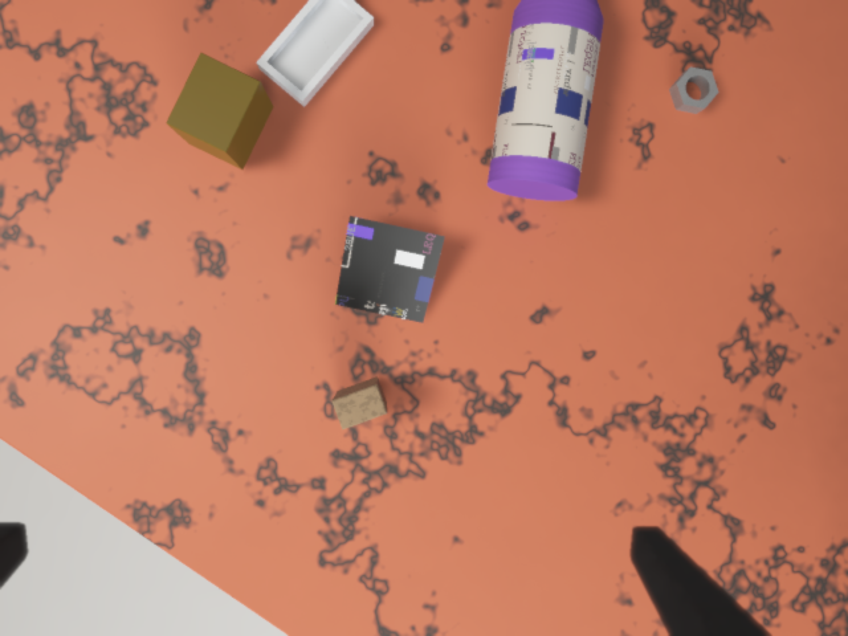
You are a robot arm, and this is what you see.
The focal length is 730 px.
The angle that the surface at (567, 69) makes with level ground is 11 degrees.
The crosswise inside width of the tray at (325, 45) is 1.2 inches.
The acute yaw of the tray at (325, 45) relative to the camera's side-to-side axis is 50 degrees.
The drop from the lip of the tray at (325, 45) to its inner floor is 0.3 inches.
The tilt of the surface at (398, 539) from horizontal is 0 degrees.
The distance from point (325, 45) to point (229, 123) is 3.8 inches.
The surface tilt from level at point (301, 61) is 0 degrees.
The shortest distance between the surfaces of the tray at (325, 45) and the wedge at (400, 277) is 3.3 inches.
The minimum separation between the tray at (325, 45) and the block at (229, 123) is 0.5 inches.
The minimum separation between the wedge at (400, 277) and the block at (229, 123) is 3.2 inches.
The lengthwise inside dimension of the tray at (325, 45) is 2.5 inches.
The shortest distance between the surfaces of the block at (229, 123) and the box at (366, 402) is 6.3 inches.
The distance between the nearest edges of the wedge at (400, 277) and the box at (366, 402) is 1.6 inches.
